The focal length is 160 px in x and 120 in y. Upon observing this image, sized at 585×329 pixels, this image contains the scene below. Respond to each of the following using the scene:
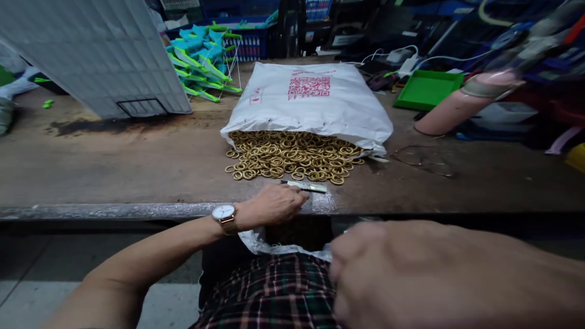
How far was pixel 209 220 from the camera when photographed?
0.638 feet

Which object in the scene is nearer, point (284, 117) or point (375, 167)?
point (284, 117)

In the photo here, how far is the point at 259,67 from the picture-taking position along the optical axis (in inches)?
33.30

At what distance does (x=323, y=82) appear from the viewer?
634 mm

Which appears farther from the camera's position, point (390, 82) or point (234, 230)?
point (390, 82)

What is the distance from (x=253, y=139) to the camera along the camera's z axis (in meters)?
0.469

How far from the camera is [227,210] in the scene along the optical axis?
0.207m

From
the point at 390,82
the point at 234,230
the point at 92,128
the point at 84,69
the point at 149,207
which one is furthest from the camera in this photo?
the point at 390,82

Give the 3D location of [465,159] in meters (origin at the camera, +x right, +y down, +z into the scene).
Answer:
(0.431, -0.015, 0.547)

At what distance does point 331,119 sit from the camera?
1.442 ft

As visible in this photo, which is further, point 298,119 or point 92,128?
point 92,128

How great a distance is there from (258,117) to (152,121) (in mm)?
468

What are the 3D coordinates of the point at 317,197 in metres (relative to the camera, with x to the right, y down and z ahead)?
(0.052, 0.100, 0.390)

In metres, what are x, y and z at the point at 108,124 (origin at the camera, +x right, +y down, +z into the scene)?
(-0.717, -0.213, 0.488)

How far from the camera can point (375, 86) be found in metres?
0.765

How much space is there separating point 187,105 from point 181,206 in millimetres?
496

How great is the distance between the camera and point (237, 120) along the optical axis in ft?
1.341

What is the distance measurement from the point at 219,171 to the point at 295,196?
0.818 ft

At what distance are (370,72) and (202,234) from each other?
106.0 cm

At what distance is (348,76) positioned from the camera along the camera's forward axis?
0.823 meters

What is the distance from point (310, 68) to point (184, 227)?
1.032 metres

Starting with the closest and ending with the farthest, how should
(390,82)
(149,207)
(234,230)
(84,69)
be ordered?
(234,230), (149,207), (84,69), (390,82)

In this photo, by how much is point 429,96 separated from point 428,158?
388mm
